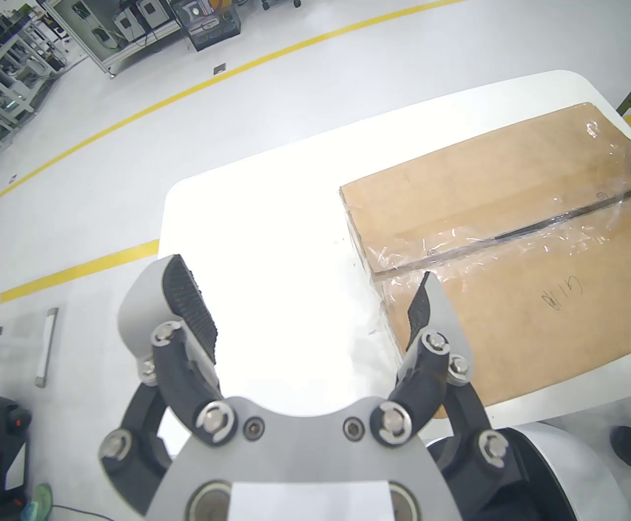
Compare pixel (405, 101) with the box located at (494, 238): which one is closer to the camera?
the box located at (494, 238)
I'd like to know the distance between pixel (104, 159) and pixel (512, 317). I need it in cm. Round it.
261 centimetres
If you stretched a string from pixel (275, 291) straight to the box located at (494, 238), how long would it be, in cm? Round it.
33 centimetres
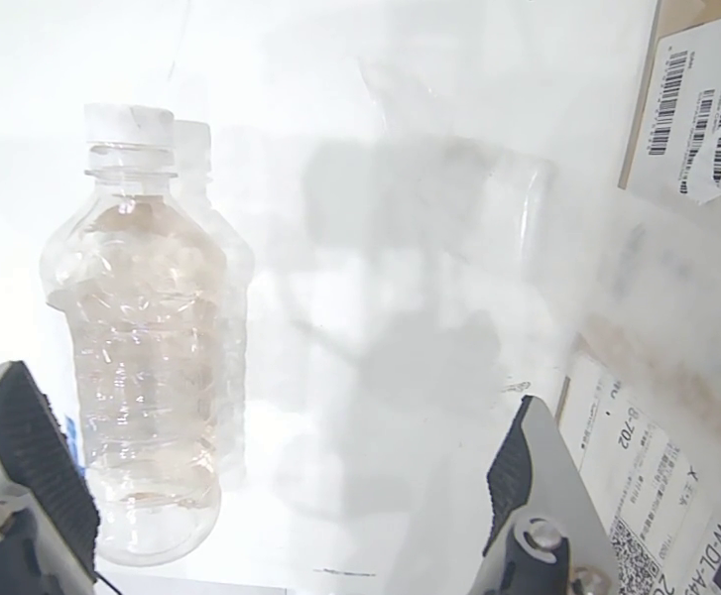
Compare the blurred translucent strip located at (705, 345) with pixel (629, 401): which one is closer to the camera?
the blurred translucent strip located at (705, 345)
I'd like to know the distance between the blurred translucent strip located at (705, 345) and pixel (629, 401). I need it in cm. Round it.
4 centimetres
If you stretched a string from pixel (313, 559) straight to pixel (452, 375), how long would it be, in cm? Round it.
14 centimetres
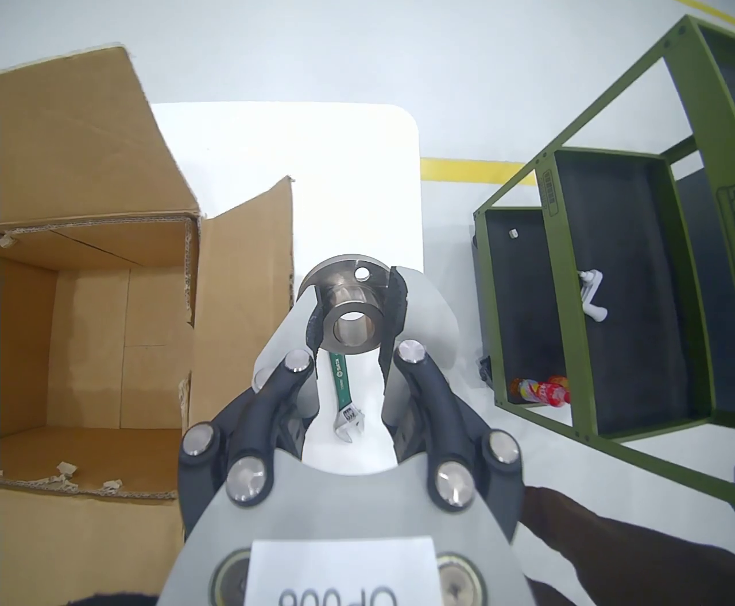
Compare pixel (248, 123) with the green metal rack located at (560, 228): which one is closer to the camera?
pixel (248, 123)
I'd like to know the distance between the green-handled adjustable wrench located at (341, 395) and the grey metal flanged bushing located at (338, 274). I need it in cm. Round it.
28 centimetres
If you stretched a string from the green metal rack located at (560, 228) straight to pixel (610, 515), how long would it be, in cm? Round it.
118 centimetres
